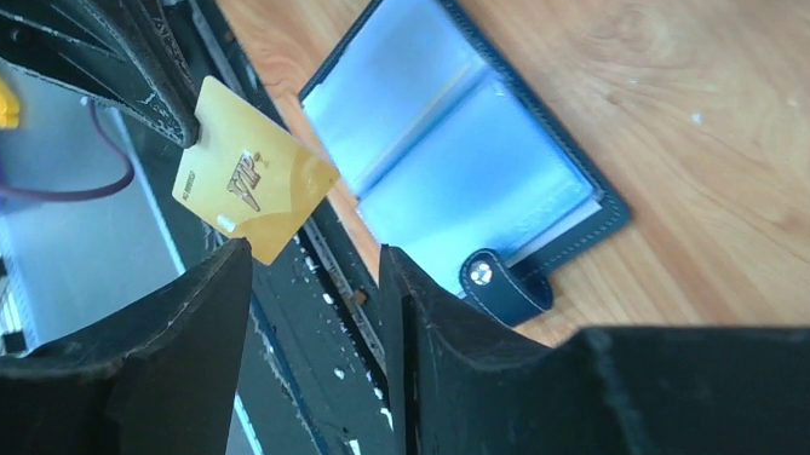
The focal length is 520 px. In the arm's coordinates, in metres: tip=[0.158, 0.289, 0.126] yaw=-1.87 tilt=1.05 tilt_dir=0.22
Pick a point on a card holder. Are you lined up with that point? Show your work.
Card holder: at (472, 178)
Going straight down, the gripper lands at: (478, 226)
Gap right in the picture ≈ -0.002 m
Gap up in the picture ≈ 0.020 m
Picture right, in the arm's axes = (cos(yaw), sin(yaw)) = (cos(-1.87), sin(-1.87)) = (-0.295, -0.956)
Picture up, in the arm's axes = (-sin(yaw), cos(yaw)) = (0.956, -0.295)
Move = gap right * picture right + gap up * picture up = -0.002 * (-0.295, -0.956) + 0.020 * (0.956, -0.295) = (0.020, -0.004) m
Goal = tip + move = (0.158, 0.289) + (0.020, -0.004) = (0.178, 0.285) m
Length of the move = sqrt(0.020^2 + (-0.004)^2) = 0.02040 m
Lined up (within 0.02 m)? 0.02040 >= 0.02, so no
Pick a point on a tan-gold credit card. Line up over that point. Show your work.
Tan-gold credit card: at (254, 182)
Going straight down, the gripper lands at: (478, 226)
Gap right in the picture ≈ -0.043 m
Gap up in the picture ≈ 0.020 m
Picture right, in the arm's axes = (cos(yaw), sin(yaw)) = (cos(-1.87), sin(-1.87)) = (-0.295, -0.956)
Picture up, in the arm's axes = (-sin(yaw), cos(yaw)) = (0.956, -0.295)
Move = gap right * picture right + gap up * picture up = -0.043 * (-0.295, -0.956) + 0.020 * (0.956, -0.295) = (0.032, 0.035) m
Goal = tip + move = (0.158, 0.289) + (0.032, 0.035) = (0.190, 0.324) m
Length of the move = sqrt(0.032^2 + 0.035^2) = 0.047 m
Already lined up (within 0.02 m)? 0.047 >= 0.02, so no
